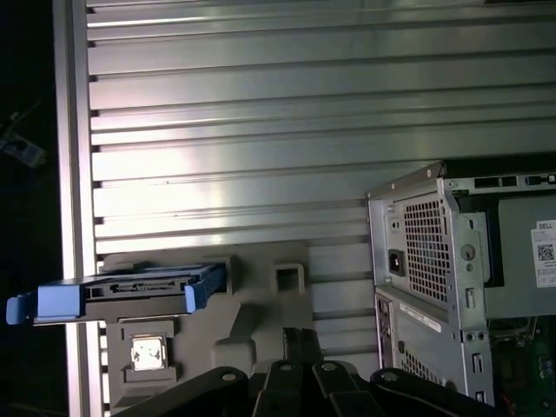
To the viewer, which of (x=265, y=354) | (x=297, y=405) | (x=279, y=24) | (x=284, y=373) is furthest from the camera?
(x=279, y=24)

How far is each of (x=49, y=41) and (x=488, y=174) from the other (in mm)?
1491

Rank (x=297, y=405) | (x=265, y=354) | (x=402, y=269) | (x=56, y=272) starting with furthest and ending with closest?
(x=56, y=272)
(x=265, y=354)
(x=402, y=269)
(x=297, y=405)

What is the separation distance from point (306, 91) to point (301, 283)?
21.1 cm

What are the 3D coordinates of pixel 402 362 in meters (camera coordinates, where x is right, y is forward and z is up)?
(0.108, 0.295, -0.130)

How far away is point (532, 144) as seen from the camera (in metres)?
0.39

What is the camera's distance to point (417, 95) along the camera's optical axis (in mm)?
386

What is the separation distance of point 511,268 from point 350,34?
0.30 metres

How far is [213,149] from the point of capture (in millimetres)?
378

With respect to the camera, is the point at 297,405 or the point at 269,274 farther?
the point at 269,274

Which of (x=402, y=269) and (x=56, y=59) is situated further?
(x=56, y=59)

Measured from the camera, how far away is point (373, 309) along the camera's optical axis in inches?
14.66

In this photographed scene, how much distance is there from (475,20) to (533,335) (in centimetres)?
35.5

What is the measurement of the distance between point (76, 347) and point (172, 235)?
0.16 m

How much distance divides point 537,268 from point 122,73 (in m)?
0.42

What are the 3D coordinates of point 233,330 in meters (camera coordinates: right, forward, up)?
(-0.034, 0.262, -0.090)

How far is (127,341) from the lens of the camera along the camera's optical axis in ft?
1.16

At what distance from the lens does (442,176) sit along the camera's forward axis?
0.21 meters

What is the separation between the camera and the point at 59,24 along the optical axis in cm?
38.0

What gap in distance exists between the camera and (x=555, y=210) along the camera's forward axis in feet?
0.72

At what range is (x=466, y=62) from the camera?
389 mm

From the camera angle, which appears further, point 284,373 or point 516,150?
point 516,150

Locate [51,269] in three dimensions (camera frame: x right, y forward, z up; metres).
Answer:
(-0.769, 1.156, -0.193)
